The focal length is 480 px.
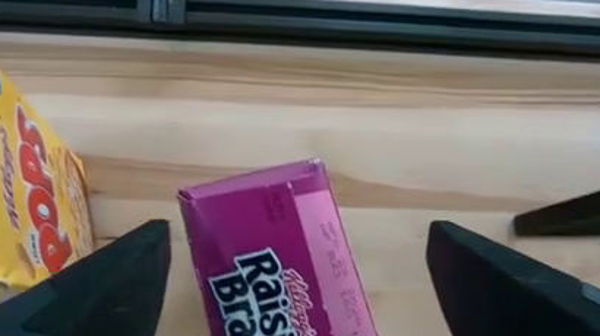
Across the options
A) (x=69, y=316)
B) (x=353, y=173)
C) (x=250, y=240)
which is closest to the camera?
(x=69, y=316)

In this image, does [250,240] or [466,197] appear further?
[466,197]

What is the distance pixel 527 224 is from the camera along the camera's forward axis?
26.1cm

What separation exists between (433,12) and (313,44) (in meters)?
0.071

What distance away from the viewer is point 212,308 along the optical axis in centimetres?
11.7

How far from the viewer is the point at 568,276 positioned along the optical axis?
0.082 metres

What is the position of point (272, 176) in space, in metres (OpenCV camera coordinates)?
(-0.008, 0.002, 0.127)

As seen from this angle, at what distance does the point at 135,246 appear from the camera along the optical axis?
3.37 inches

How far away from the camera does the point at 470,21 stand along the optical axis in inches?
11.08

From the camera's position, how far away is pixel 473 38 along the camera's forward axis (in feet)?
0.914

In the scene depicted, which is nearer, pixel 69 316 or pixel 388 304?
pixel 69 316

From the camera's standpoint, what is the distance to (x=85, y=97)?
0.822 feet

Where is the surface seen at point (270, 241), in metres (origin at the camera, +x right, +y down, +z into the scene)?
(-0.008, 0.019, 0.123)

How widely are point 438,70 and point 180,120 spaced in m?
0.154

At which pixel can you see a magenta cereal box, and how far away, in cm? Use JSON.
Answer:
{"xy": [289, 282], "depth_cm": 12.1}

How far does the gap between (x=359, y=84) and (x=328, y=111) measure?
2.6cm

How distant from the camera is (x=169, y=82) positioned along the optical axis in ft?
0.853

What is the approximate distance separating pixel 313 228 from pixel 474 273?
0.148 feet
